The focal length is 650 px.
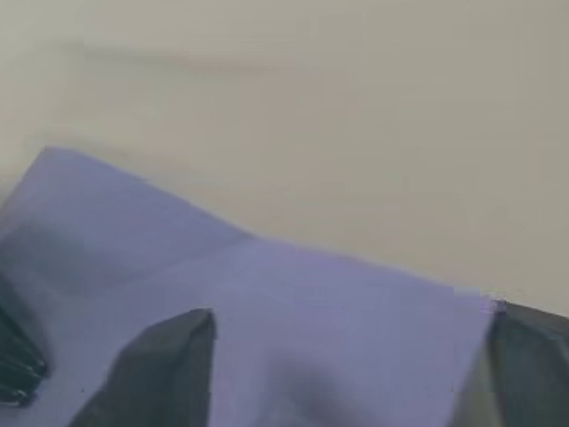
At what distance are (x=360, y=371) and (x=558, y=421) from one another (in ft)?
0.134

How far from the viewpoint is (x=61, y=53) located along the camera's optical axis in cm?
24.9

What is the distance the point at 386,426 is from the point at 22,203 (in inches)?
5.51

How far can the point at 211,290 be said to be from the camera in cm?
14.0

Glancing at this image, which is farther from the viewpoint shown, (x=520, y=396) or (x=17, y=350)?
(x=17, y=350)

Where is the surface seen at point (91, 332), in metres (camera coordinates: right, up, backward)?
(-0.046, -0.028, -0.153)

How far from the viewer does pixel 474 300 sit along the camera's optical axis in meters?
0.114

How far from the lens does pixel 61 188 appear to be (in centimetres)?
19.3

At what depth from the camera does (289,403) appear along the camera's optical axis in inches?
4.33

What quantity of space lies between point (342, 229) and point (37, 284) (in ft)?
0.277

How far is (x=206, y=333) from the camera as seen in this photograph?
0.088 meters

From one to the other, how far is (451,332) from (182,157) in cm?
10.2

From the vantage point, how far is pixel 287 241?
146mm

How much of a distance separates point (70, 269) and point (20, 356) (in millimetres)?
29

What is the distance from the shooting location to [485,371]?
98 mm

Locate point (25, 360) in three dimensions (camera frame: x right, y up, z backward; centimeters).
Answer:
(-6.0, -3.4, -14.8)

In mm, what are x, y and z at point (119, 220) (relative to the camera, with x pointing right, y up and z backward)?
(-44, -2, -174)

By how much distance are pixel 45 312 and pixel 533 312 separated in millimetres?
123

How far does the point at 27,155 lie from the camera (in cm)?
21.4
